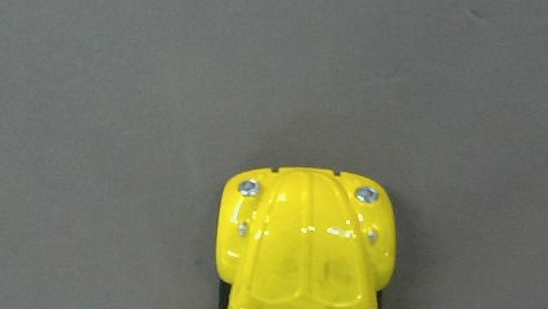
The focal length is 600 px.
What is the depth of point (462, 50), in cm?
17.6
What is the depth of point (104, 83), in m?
0.183
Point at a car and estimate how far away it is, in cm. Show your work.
Position in the image: (305, 234)
Edges: (219, 273), (392, 273)
Size in pixels = 392 − 219 = 173 px
Actual size ≈ 4.3 cm
Distance from the camera = focal length × actual size / size in pixels = 600 × 4.3 / 173 = 14.9 cm
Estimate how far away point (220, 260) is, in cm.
15.2
